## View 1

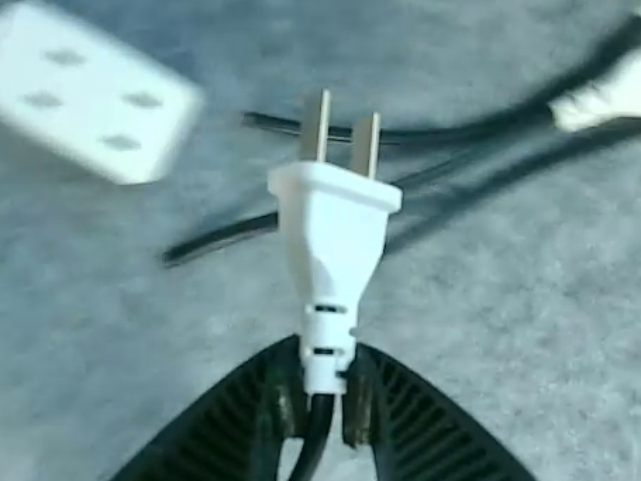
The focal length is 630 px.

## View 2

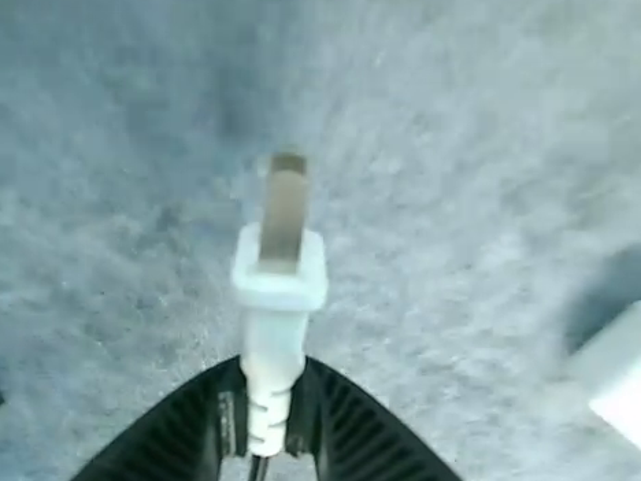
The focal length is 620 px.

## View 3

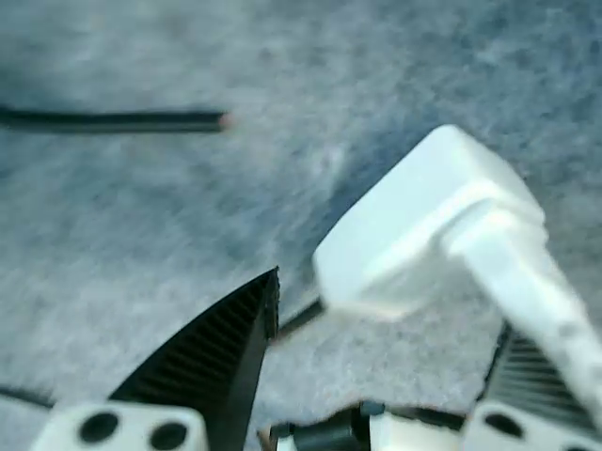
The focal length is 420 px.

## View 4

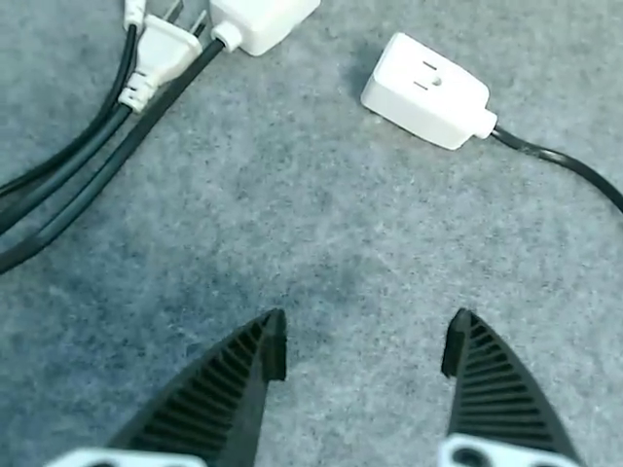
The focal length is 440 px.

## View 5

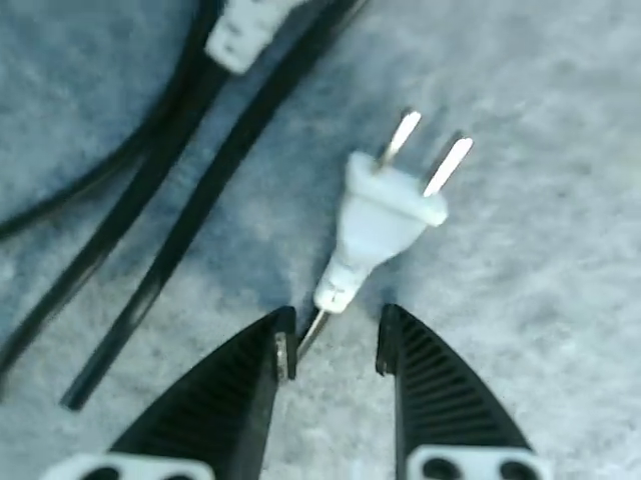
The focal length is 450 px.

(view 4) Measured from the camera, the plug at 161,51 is 17.6 cm away.
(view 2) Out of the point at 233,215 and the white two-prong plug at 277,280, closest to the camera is the white two-prong plug at 277,280.
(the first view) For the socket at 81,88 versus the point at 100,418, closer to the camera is the socket at 81,88.
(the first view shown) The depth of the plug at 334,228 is 11.9 cm.
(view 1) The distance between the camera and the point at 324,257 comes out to 11.9 cm.
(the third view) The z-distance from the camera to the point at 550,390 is 7.7 cm.
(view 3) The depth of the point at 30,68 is 11.2 cm.
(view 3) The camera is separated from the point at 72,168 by 12.5 cm.
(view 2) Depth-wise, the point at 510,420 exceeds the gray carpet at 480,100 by 3.5 cm.
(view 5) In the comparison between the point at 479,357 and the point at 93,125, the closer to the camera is the point at 93,125.
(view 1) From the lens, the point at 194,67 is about 19.0 cm away.
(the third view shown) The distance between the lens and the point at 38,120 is 11.8 cm.
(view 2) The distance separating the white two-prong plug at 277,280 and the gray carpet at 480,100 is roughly 7.7 cm.
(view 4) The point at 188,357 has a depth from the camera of 15.0 cm.
